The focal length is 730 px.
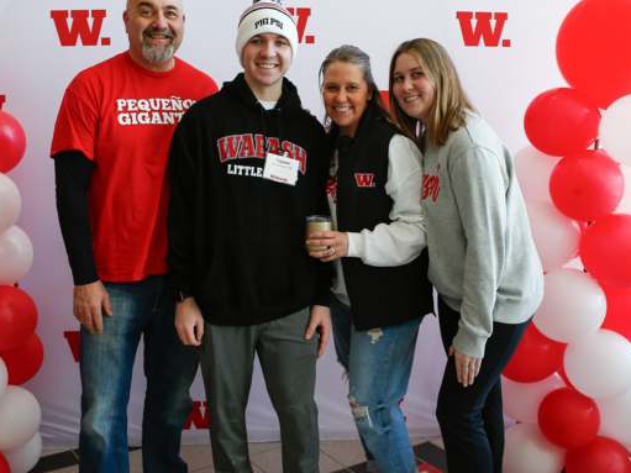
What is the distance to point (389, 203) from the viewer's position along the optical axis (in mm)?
2045

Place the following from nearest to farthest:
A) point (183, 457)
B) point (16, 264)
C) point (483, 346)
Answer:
1. point (483, 346)
2. point (16, 264)
3. point (183, 457)

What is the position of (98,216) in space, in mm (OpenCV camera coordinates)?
(-635, -57, 2116)

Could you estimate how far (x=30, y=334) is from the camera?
8.01 feet

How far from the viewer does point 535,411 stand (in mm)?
2601

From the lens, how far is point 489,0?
2952mm

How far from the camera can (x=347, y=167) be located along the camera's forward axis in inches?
79.8

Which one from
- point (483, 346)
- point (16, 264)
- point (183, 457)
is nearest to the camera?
point (483, 346)

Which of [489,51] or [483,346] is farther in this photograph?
[489,51]

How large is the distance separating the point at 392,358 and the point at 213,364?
52cm

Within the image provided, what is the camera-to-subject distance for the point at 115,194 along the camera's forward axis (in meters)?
2.08

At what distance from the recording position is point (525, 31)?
3.00 m

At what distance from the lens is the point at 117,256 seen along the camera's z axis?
2.10m

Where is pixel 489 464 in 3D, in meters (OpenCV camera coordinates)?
(0.50, 0.66, 2.09)

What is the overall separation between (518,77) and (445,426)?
1.59 metres

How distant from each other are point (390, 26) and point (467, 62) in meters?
0.35

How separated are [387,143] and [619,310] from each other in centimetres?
107

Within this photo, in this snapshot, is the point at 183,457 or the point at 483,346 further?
the point at 183,457

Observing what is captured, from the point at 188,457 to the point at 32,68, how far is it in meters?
1.64

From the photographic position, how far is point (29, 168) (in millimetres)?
2844

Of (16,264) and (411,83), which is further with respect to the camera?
(16,264)

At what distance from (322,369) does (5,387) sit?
127cm

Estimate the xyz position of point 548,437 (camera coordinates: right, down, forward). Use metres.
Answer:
(0.83, 0.71, 2.56)
